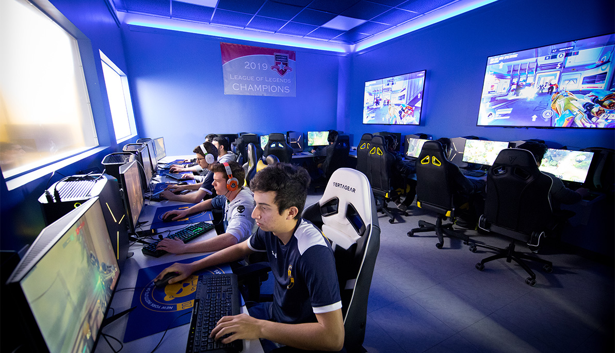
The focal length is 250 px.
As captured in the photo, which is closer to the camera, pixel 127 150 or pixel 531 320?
pixel 531 320

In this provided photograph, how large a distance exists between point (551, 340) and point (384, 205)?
2282 millimetres

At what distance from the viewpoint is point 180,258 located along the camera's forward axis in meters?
1.33

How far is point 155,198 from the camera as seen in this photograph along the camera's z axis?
2.33 metres

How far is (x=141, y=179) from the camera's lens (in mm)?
2223

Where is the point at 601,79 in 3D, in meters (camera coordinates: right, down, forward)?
(3.08, -1.02, 2.62)

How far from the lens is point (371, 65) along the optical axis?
18.7ft

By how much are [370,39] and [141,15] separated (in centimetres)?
453

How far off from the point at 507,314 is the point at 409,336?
0.84m

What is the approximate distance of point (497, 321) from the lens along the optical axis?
182 cm

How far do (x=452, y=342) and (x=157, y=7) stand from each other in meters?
5.60

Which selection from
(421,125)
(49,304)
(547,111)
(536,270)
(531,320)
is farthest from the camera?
(421,125)

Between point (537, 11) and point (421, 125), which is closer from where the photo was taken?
point (537, 11)

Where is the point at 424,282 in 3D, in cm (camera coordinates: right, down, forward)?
(106, 96, 225)

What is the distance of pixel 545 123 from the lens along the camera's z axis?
3.05m

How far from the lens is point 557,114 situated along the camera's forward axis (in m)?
2.95

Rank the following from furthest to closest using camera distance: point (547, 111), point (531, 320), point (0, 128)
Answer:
point (547, 111)
point (531, 320)
point (0, 128)

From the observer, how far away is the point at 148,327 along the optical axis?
35.6 inches

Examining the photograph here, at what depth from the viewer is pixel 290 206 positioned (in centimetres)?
104

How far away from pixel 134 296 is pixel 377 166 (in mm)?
3152

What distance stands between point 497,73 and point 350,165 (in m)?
2.49

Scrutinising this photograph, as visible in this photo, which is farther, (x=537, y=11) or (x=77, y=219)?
(x=537, y=11)

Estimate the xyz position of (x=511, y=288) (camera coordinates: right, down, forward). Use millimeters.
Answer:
(1773, 977, 2166)
